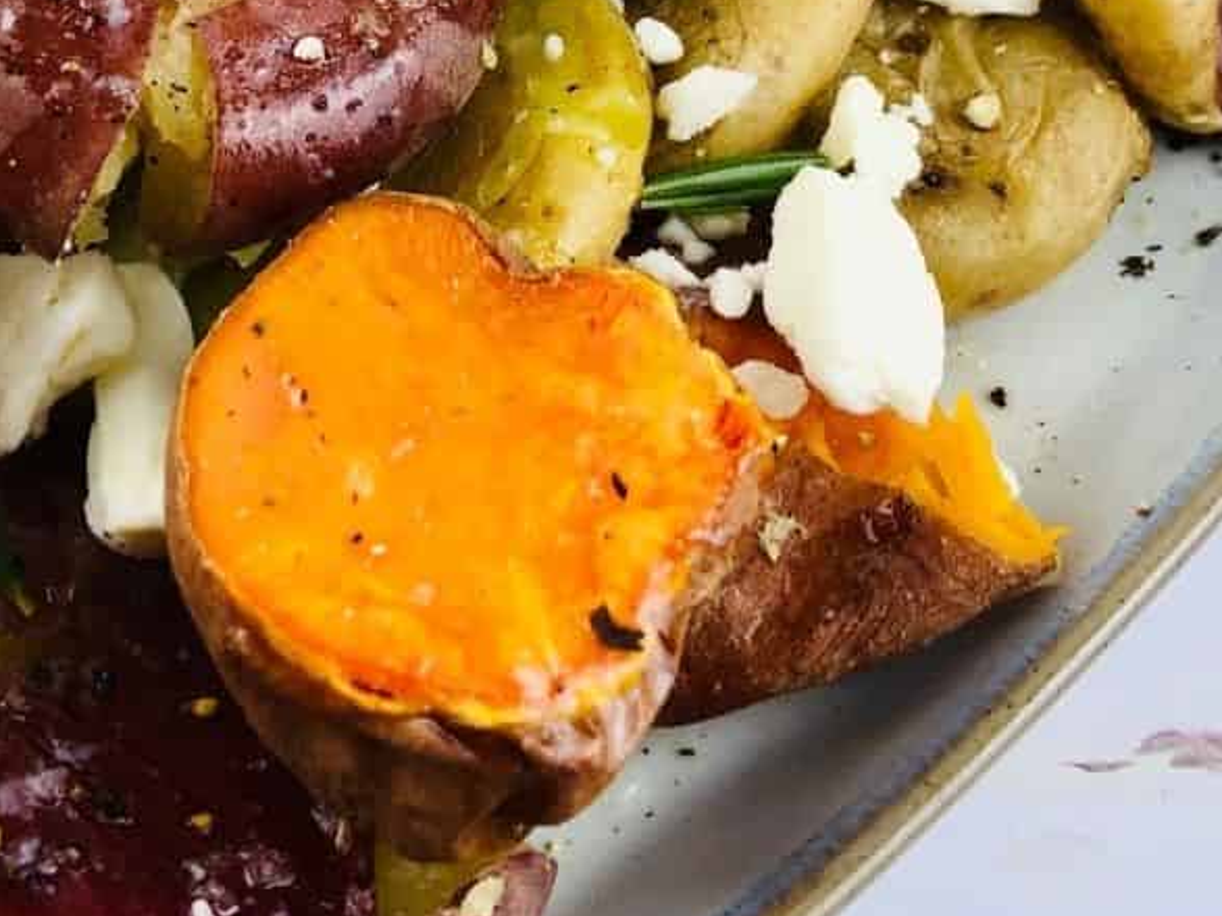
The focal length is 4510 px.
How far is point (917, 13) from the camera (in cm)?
36.6
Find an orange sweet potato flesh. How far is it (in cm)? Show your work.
Position in the image: (450, 519)
Endpoints: (438, 200), (463, 850)
Apparent size = sqrt((463 - 438)^2 + (850 - 200)^2) = 650 px
Actual size: about 4.5 cm
Depth = focal length * actual size / apparent size = 4510 * 4.5 / 650 = 31.2 cm
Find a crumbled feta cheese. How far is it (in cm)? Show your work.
Position in the image: (138, 415)
Endpoints: (119, 550), (157, 269)
Apparent size = sqrt((157 - 119)^2 + (550 - 269)^2) = 284 px
Actual size: about 2.1 cm
Depth = focal length * actual size / apparent size = 4510 * 2.1 / 284 = 33.3 cm
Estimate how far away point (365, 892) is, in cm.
31.7
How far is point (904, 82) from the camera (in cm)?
36.4
